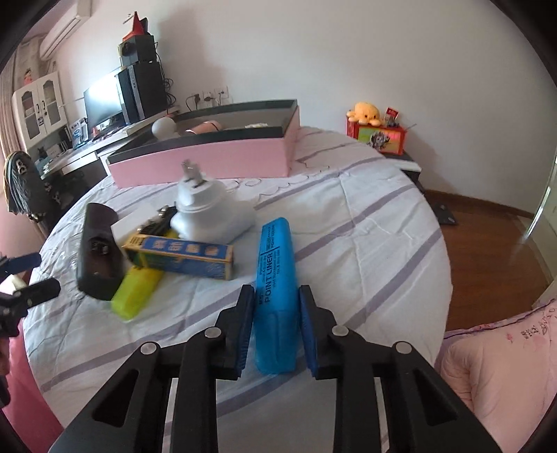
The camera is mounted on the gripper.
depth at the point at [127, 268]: 15.0 cm
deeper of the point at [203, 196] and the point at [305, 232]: the point at [305, 232]
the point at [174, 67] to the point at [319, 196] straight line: 150.2 cm
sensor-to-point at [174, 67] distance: 95.8 cm
